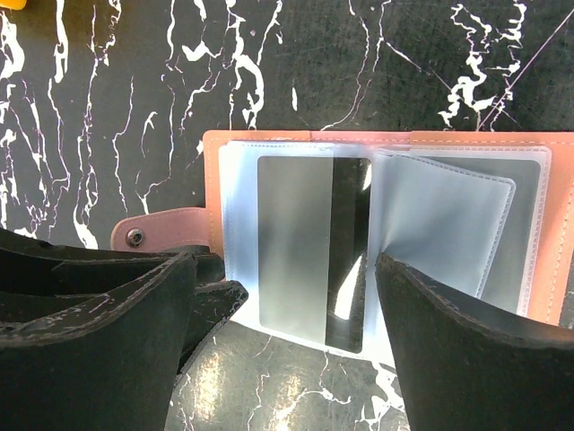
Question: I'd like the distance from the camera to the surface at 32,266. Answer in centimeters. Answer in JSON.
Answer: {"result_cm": 14.2}

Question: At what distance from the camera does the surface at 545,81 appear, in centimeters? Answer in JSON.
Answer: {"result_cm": 12.1}

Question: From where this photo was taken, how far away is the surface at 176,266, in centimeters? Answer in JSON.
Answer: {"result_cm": 13.0}

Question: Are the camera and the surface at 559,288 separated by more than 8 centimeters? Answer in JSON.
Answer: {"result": true}

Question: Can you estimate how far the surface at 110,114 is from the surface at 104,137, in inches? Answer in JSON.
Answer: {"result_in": 0.6}

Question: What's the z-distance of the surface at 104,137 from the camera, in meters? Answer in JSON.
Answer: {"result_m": 0.219}

